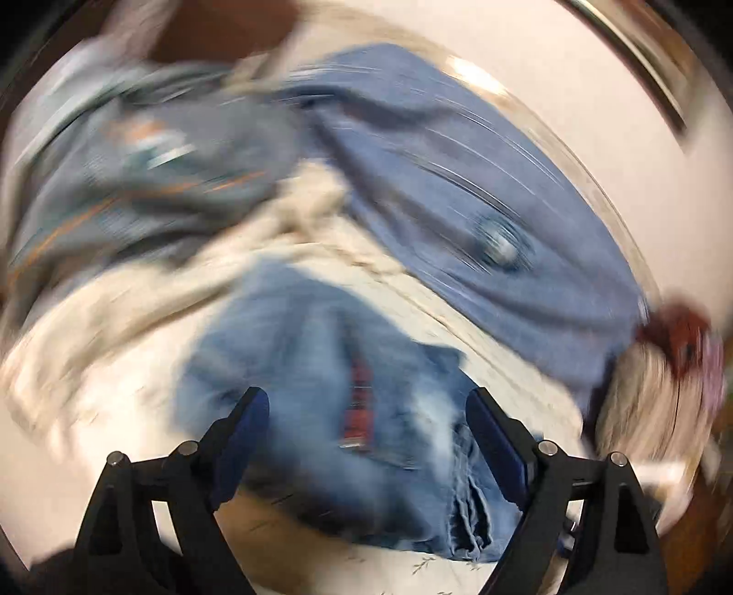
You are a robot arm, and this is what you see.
At what distance from the camera does the spot at x=181, y=197 appear? Use centimetres. Leave out the unit. -> 19.2
What's the camera depth reading for the spot at x=473, y=319? Use centimetres. Leave out the unit. -> 52.5
How far back from the lens is the spot at x=312, y=208? Use centimetres. Leave out the unit. -> 36.0
What distance is the spot at x=506, y=359 from the camera at? Use centimetres. Leave out the unit. -> 50.9
